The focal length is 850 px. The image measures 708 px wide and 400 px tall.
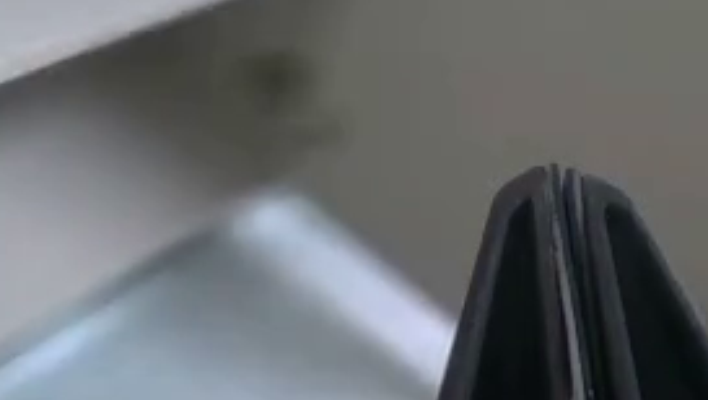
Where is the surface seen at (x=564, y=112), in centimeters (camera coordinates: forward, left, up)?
(52.2, -13.2, 5.5)

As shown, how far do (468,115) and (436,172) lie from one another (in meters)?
0.06

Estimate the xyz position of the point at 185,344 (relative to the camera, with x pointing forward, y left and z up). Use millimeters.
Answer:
(801, 150, -132)

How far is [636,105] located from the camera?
0.49m

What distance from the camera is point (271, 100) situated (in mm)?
683

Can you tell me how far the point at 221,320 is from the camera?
825 mm

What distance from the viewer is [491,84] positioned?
0.54m

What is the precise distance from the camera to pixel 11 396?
728 mm

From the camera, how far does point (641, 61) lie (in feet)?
1.54

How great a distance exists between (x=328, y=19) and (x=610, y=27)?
0.21 m

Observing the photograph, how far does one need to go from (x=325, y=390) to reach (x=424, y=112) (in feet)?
1.14

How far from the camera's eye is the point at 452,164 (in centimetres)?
60.5

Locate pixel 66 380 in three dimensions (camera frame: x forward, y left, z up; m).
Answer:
(0.748, 0.236, -0.151)

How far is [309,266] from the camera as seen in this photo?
0.89 meters

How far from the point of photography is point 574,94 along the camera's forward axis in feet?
1.67
